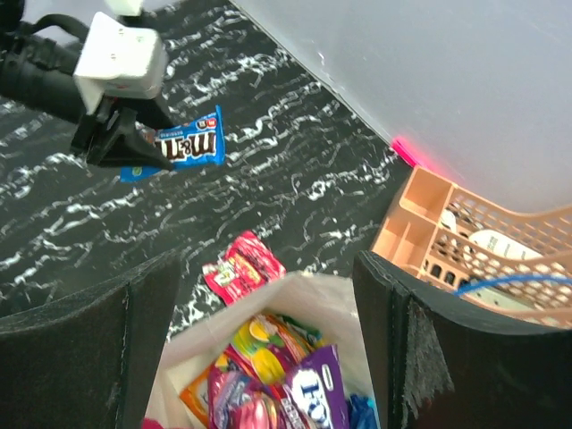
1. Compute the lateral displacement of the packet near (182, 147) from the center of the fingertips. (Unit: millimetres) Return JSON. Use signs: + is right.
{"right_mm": -97}
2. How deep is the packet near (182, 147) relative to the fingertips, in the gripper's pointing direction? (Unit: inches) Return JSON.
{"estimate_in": 8.2}
